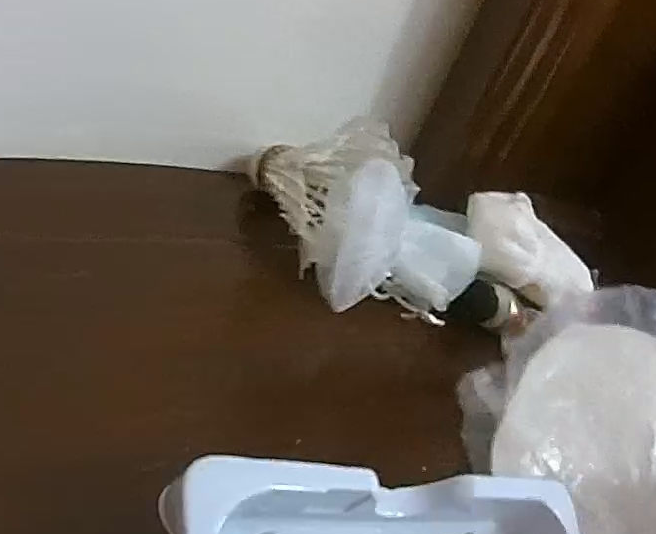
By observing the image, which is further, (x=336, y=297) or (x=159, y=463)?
(x=336, y=297)

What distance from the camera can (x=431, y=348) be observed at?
0.255 meters

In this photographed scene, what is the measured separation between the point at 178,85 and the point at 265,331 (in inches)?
5.14

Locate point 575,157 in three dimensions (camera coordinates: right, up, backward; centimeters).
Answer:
(15.8, 7.6, -36.2)

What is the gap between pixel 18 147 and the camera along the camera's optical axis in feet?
0.846

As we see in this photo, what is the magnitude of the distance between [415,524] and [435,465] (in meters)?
0.068

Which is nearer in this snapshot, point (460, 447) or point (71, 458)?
point (71, 458)

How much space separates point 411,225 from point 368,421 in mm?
90

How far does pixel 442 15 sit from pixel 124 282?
0.694 feet

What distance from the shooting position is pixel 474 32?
11.68 inches

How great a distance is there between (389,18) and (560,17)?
0.087m

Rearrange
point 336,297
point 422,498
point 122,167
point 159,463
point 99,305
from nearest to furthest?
point 422,498
point 159,463
point 99,305
point 336,297
point 122,167

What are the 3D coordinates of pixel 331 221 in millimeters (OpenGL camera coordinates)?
(2, 18, -242)

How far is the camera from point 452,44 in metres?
0.311

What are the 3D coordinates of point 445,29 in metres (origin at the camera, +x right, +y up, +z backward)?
(0.065, 0.128, -0.303)

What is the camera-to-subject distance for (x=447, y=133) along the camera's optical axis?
31.6 centimetres

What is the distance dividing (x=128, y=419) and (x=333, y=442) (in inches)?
2.65

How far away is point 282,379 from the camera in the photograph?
0.676 ft

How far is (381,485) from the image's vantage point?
0.610ft

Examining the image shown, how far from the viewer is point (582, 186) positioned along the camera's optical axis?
38.3 centimetres

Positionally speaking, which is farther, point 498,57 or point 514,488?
point 498,57

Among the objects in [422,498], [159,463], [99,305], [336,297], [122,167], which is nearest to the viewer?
[422,498]

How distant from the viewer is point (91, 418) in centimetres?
16.3
